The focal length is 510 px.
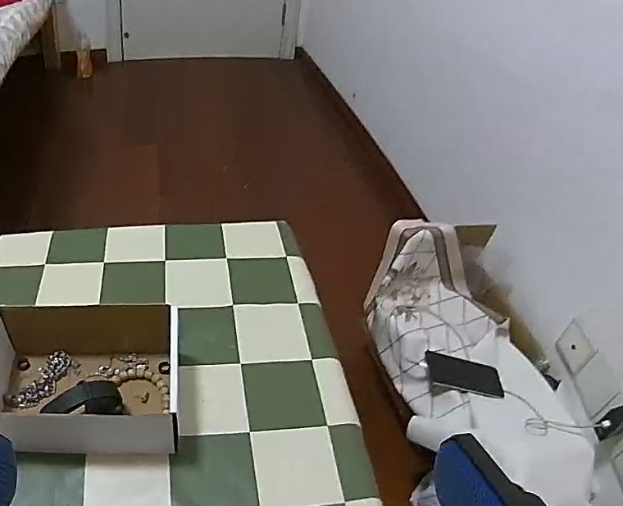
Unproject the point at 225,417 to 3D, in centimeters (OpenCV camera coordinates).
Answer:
(-7.9, 15.5, 45.6)

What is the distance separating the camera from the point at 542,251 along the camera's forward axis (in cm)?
96.1

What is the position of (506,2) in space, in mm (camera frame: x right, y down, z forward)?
(450, -553, 967)

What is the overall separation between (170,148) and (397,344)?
113.2 centimetres

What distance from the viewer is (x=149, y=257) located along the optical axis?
603mm

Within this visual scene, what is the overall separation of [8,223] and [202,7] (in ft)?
4.900

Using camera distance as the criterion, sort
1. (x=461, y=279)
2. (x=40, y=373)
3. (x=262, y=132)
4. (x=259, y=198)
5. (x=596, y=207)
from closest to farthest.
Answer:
(x=40, y=373)
(x=596, y=207)
(x=461, y=279)
(x=259, y=198)
(x=262, y=132)

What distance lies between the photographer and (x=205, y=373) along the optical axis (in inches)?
19.29

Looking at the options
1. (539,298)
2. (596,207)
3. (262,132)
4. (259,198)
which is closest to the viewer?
(596,207)

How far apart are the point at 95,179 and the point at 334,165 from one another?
0.801m

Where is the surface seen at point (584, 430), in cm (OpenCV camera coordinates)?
(50.2, 29.8, 77.3)

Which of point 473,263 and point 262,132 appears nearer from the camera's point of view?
point 473,263

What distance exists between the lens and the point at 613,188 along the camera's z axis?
0.762 metres

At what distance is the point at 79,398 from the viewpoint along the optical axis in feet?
1.262

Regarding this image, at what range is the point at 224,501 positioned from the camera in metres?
0.390

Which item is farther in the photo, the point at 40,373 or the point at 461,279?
the point at 461,279

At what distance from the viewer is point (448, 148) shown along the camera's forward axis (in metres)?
1.292

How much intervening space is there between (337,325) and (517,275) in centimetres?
43.5

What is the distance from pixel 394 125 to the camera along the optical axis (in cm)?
158.2

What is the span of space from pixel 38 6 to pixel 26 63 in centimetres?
71.2

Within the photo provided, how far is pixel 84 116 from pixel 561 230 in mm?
1690

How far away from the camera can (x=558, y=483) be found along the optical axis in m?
0.655
